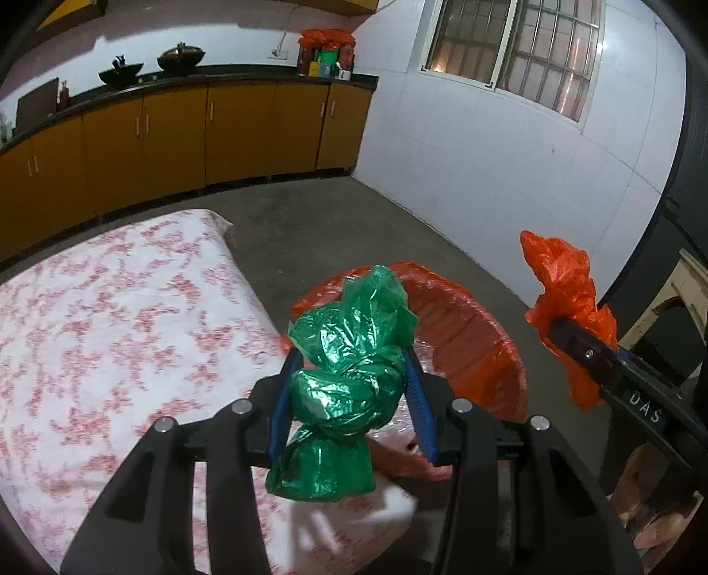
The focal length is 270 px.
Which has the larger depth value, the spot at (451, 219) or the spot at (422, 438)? spot at (451, 219)
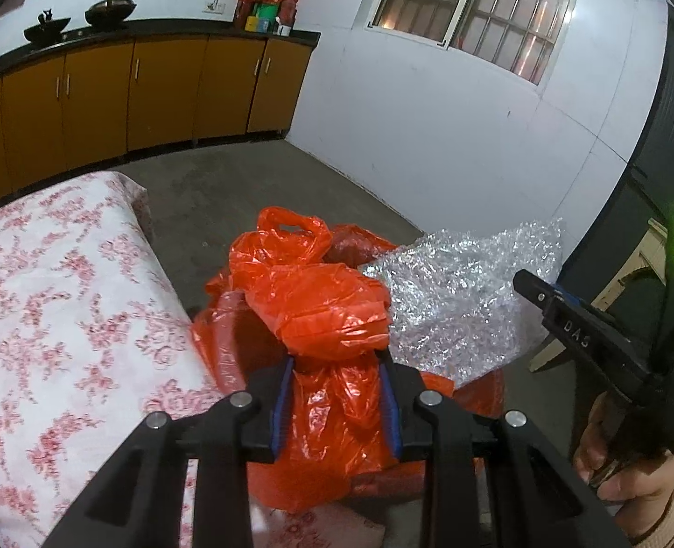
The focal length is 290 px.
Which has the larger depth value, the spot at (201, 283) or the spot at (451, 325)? spot at (201, 283)
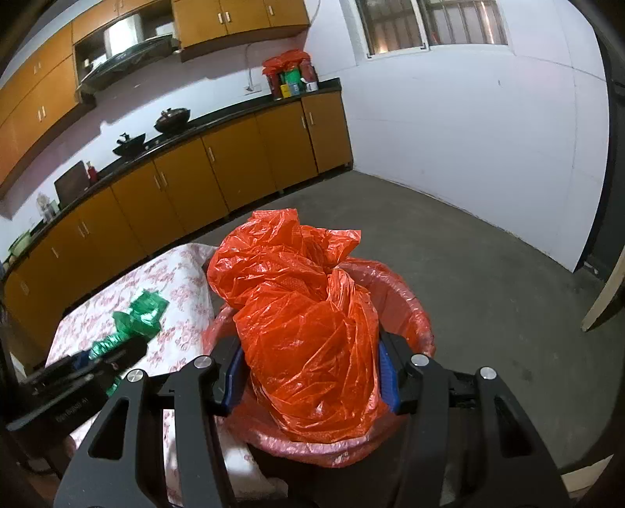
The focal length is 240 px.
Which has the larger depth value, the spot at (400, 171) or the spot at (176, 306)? spot at (400, 171)
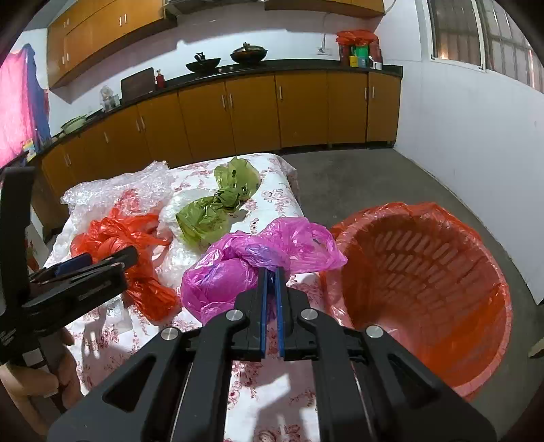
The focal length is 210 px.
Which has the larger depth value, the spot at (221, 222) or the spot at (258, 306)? spot at (221, 222)
